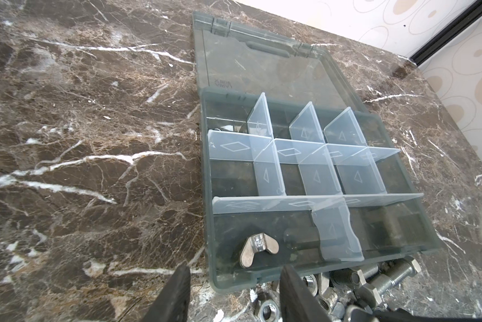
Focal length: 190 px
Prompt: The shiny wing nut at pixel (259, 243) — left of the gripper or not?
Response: no

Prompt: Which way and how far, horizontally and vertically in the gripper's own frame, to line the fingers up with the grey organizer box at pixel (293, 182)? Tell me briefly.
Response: The gripper should go 8.6 centimeters right and 4.9 centimeters down.

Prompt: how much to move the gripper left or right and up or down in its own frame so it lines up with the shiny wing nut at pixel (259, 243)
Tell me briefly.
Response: Move 2.8 centimeters right and 6.8 centimeters down.

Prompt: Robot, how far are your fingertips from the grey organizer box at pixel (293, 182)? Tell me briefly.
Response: Estimated at 19.6 centimeters.

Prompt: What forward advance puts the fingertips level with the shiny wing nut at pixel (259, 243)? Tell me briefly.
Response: 8.5 centimeters or so.

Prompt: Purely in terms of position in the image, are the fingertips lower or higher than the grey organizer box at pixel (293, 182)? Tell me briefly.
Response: In the image, the fingertips appear lower than the grey organizer box at pixel (293, 182).

